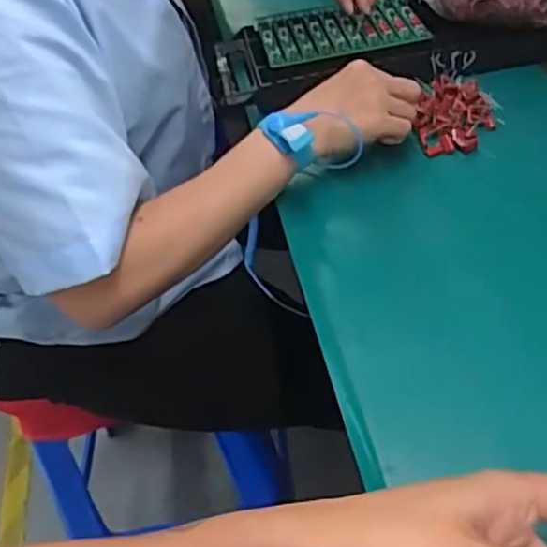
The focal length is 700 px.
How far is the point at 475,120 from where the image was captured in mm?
607

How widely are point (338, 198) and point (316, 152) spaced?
4.4cm

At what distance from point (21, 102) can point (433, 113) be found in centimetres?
33.2

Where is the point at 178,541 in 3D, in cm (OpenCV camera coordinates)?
(-4.1, 12.1, 33.3)

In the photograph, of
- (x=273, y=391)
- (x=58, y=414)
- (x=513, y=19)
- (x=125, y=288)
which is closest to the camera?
(x=125, y=288)

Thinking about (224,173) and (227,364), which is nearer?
(224,173)

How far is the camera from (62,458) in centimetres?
94.9

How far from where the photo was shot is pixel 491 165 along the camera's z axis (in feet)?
1.891

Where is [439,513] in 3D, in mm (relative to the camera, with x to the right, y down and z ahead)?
(70, 100, 288)

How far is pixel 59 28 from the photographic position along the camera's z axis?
1.610ft

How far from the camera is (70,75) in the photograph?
0.501 metres

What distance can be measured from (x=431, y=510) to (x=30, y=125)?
34.7 cm

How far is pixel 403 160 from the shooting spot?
59.8 cm

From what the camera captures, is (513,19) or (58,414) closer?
(513,19)

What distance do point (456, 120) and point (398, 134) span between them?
0.237ft

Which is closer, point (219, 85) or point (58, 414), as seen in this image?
point (219, 85)

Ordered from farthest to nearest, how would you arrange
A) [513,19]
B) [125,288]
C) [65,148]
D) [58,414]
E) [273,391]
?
1. [58,414]
2. [273,391]
3. [513,19]
4. [125,288]
5. [65,148]

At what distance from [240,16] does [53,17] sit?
37.1 centimetres

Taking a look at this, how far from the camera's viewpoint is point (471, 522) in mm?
288

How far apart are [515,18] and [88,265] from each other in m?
0.459

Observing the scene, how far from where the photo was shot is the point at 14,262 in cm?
53.4

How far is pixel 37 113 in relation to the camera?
0.477 meters

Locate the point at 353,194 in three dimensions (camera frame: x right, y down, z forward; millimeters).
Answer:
(69, -67, 579)
